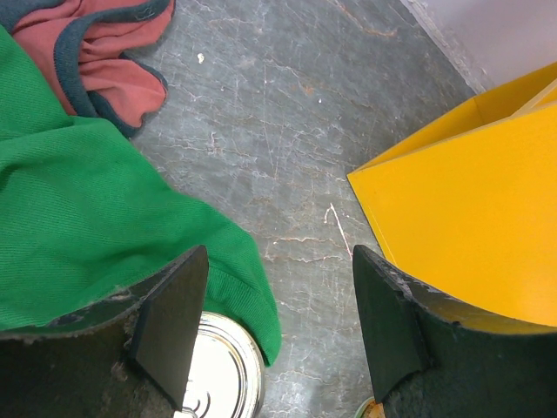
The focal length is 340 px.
How much lateral travel brings the tool tip in line with the can at pixel 224,387? Give it in millimetres. Leave out the unit. Use signs: + is right. -30
How far back from the lens is the can at pixel 224,387? Give it in millimetres. Leave out the unit. 185
